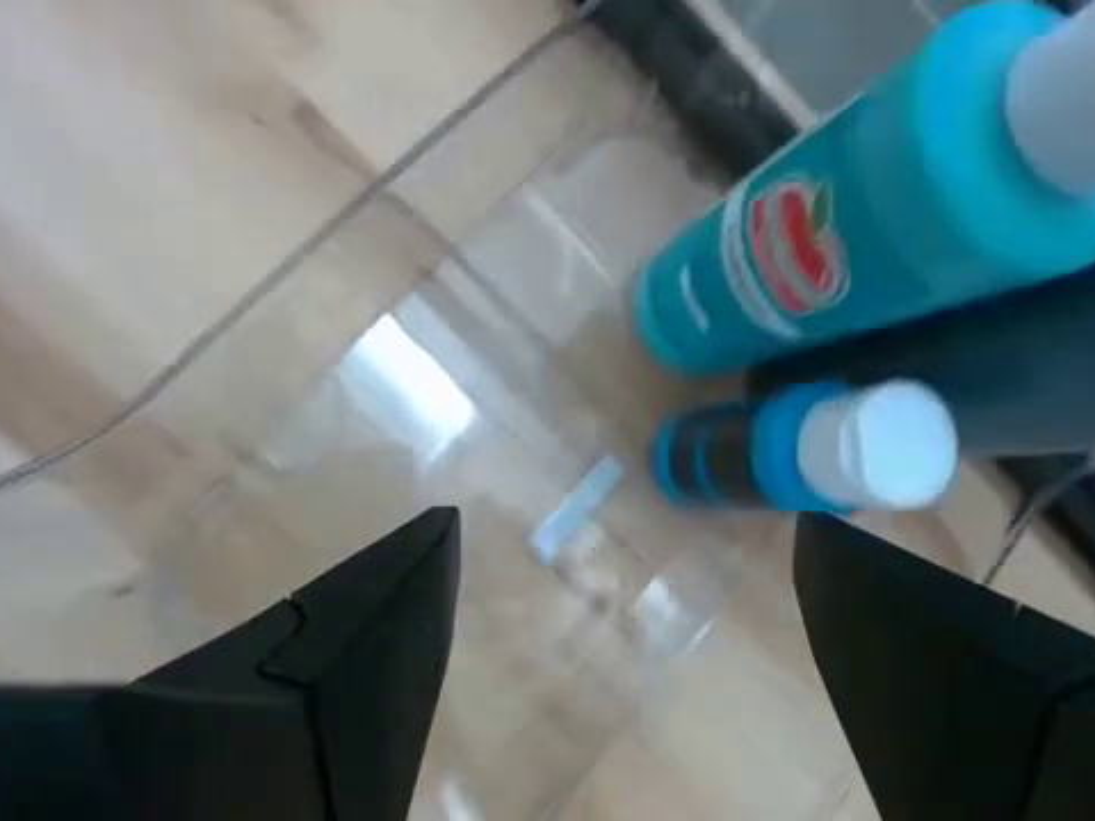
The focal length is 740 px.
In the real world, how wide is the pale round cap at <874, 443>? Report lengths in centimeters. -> ~3.2 centimeters
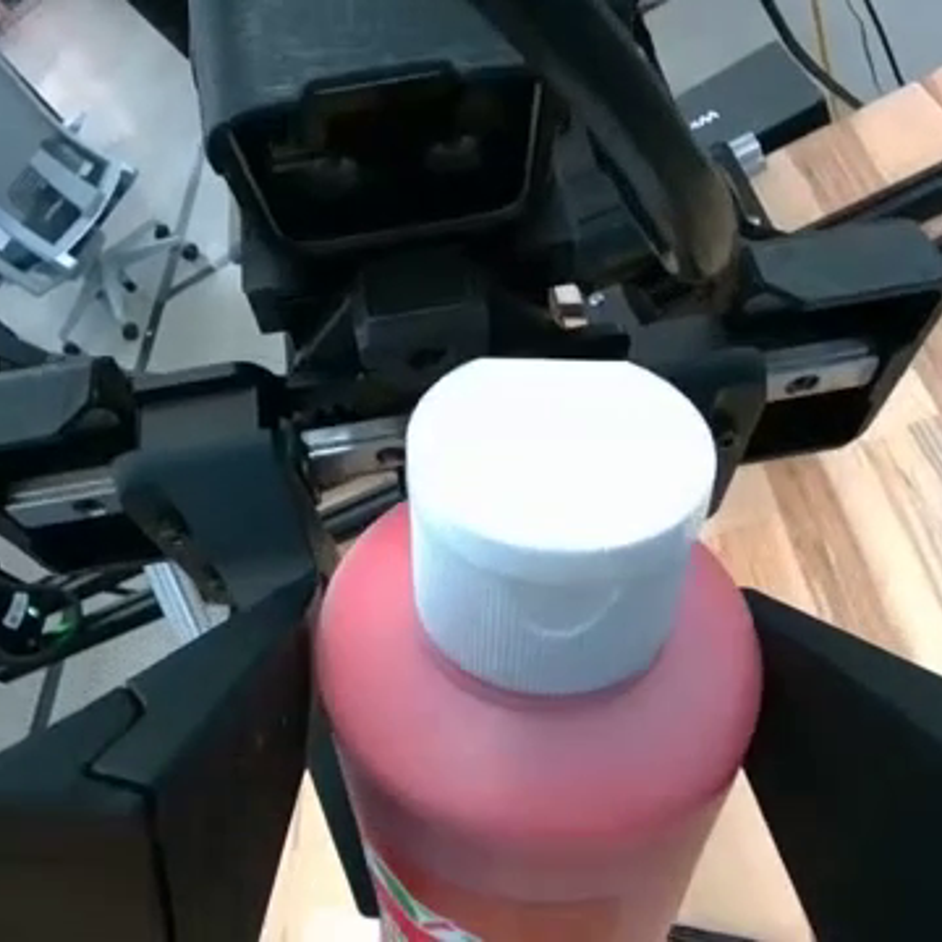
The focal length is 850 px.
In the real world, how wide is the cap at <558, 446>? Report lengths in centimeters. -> ~2.4 centimeters
